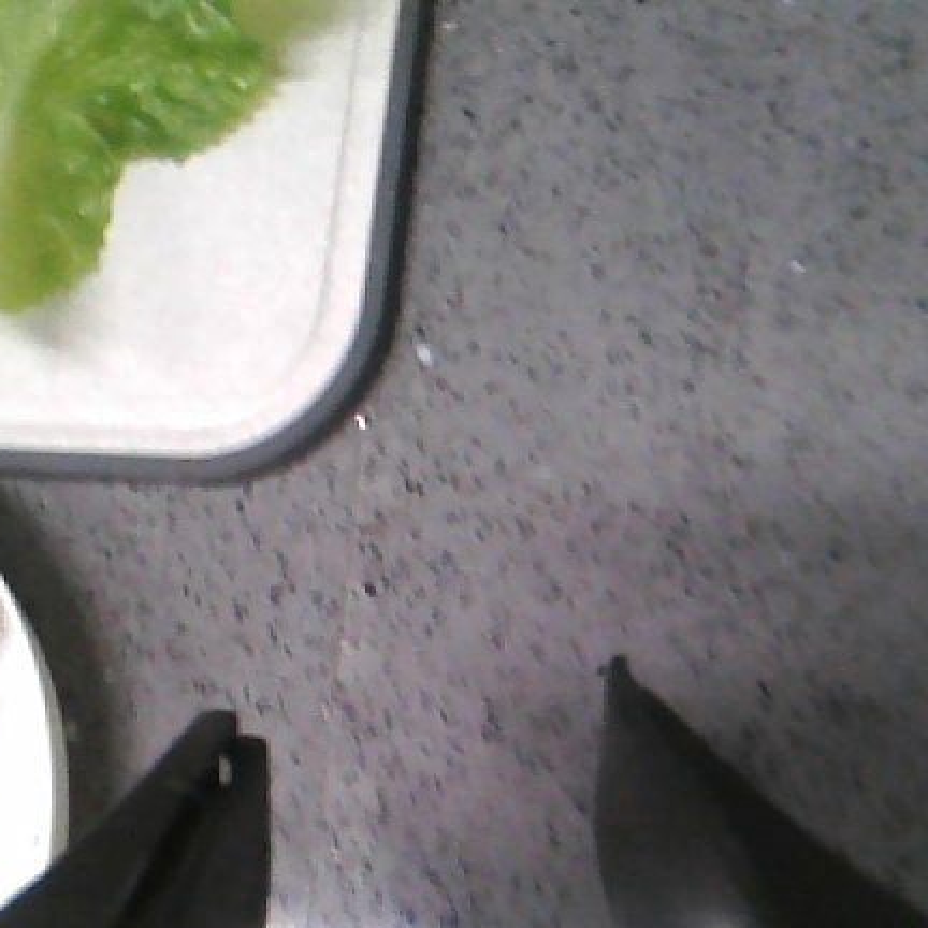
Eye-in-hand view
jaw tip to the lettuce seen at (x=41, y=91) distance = 225 millimetres.
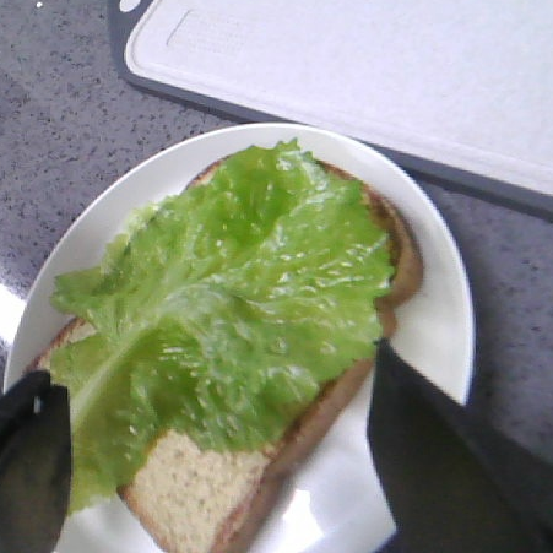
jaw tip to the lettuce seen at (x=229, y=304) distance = 86 millimetres.
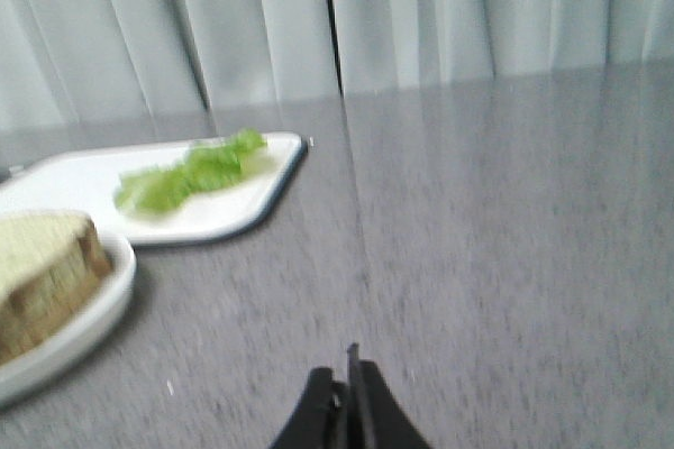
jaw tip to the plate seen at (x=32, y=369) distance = 214 millimetres.
